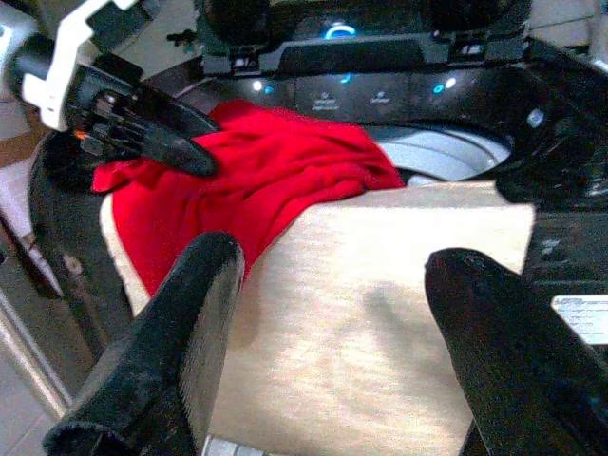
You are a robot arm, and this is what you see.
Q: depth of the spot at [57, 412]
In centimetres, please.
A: 47.2 centimeters
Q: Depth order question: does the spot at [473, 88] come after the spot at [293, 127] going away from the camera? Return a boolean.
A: true
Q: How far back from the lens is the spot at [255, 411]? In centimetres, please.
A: 37.7 centimeters
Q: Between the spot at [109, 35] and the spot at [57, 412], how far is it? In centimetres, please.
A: 46.3 centimeters
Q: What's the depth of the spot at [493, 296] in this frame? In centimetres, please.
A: 7.3 centimeters
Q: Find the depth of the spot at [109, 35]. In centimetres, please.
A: 22.9 centimeters
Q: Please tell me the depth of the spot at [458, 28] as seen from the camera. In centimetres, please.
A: 51.0 centimeters
